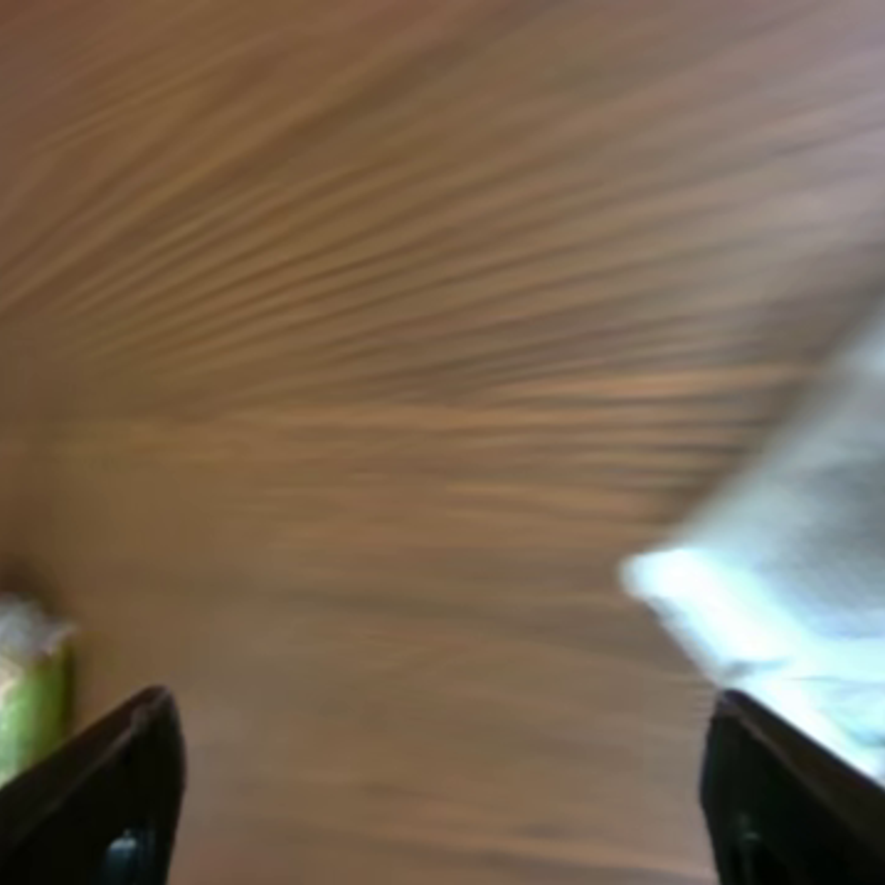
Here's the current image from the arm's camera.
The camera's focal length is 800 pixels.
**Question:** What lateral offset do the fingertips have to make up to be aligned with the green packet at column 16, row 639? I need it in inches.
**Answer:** left by 9.3 in

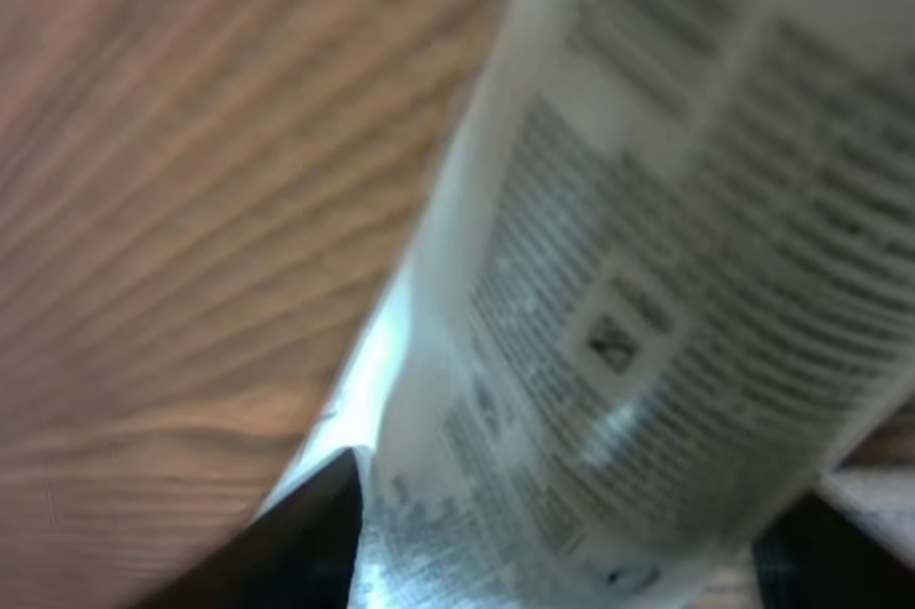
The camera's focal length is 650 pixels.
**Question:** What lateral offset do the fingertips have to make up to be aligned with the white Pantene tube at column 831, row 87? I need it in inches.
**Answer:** right by 1.0 in

